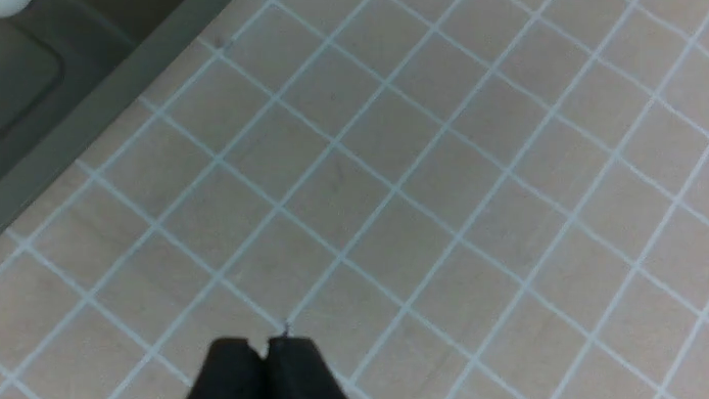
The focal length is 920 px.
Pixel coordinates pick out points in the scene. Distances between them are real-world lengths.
measured distance pixel x=693, y=318 to pixel x=473, y=385: 122 mm
distance camera to pixel x=232, y=153: 461 mm
line length pixel x=243, y=374 to pixel x=181, y=131: 369 mm
pixel x=181, y=131 z distance from camera: 459 mm
Euclidean pixel x=414, y=314–pixel x=232, y=153: 119 mm
range offset pixel x=473, y=385 behind pixel x=243, y=374: 340 mm
viewer distance to pixel x=693, y=318: 484 mm
